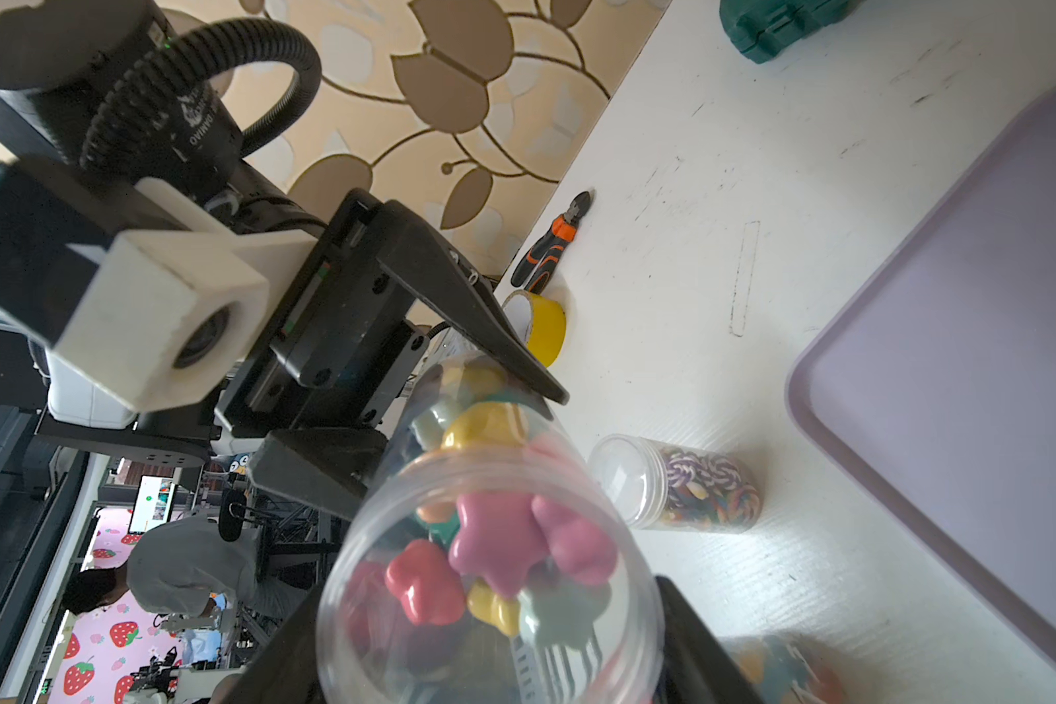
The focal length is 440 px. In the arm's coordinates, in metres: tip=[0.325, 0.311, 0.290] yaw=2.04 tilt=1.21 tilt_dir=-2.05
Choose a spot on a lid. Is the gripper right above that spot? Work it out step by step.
Lid: pixel (626, 469)
Spot straight below the gripper: (920, 584)
Offset right in the picture ≈ -0.090 m
Offset up in the picture ≈ 0.058 m
Picture right, in the arm's axes = (cos(yaw), sin(yaw)) = (cos(2.04), sin(2.04)) = (-0.452, 0.892)
Picture up, in the arm's axes = (-sin(yaw), cos(yaw)) = (-0.892, -0.452)
Move = offset right * picture right + offset up * picture up = -0.090 * (-0.452, 0.892) + 0.058 * (-0.892, -0.452) = (-0.011, -0.106) m
New position = tip + move = (0.325, 0.311) + (-0.011, -0.106) = (0.314, 0.205) m
Length of the move = sqrt((-0.011)^2 + (-0.106)^2) = 0.107 m
Lined up (within 0.02 m)? 0.107 >= 0.02, so no
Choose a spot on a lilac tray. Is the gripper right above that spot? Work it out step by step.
Lilac tray: pixel (943, 389)
Spot straight below the gripper: (920, 584)
Offset right in the picture ≈ 0.036 m
Offset up in the picture ≈ 0.091 m
Picture right, in the arm's axes = (cos(yaw), sin(yaw)) = (cos(2.04), sin(2.04)) = (-0.452, 0.892)
Picture up, in the arm's axes = (-sin(yaw), cos(yaw)) = (-0.892, -0.452)
Move = offset right * picture right + offset up * picture up = 0.036 * (-0.452, 0.892) + 0.091 * (-0.892, -0.452) = (-0.097, -0.009) m
New position = tip + move = (0.325, 0.311) + (-0.097, -0.009) = (0.228, 0.302) m
Length of the move = sqrt((-0.097)^2 + (-0.009)^2) = 0.097 m
Lined up (within 0.02 m)? 0.097 >= 0.02, so no
